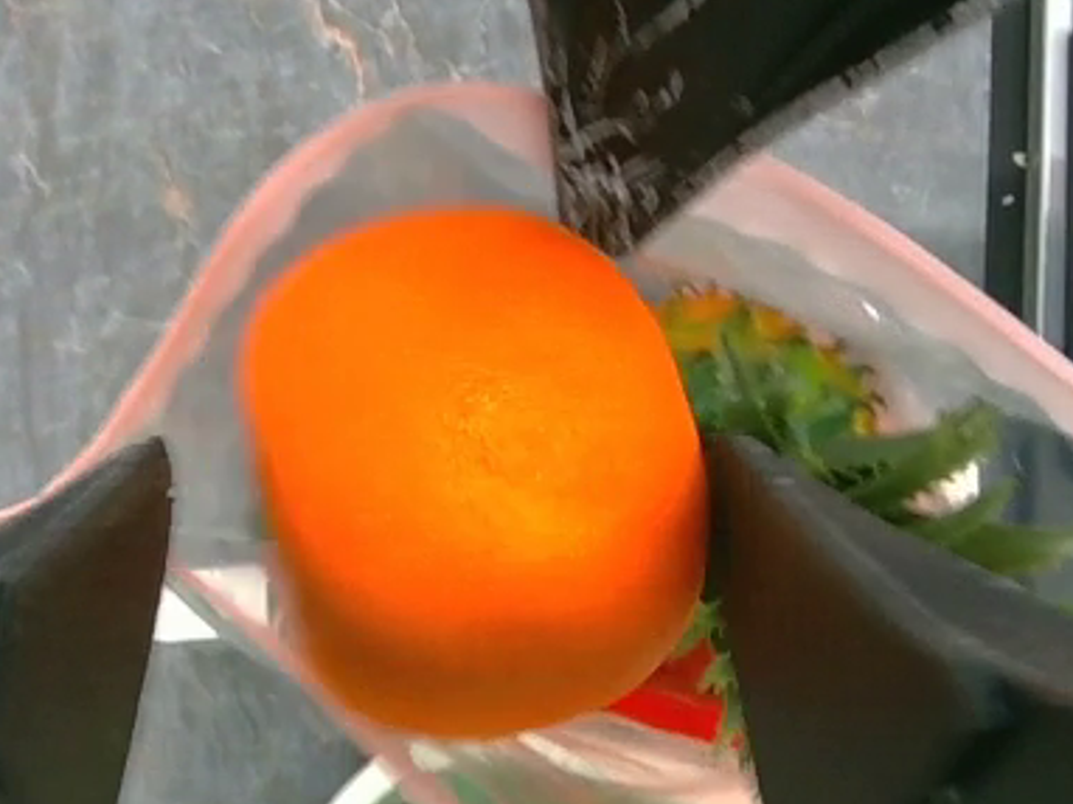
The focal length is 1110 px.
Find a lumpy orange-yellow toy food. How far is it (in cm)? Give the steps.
Position in the image: (476, 434)
Edges: (423, 212), (537, 725)
Apparent size = √((537 − 423)² + (725 − 212)²) = 526 px
Real size ≈ 6.9 cm
Depth = focal length × real size / apparent size = 1110 × 6.9 / 526 = 14.6 cm
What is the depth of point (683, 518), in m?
0.138
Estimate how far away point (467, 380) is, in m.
0.137
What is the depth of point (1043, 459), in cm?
43.3
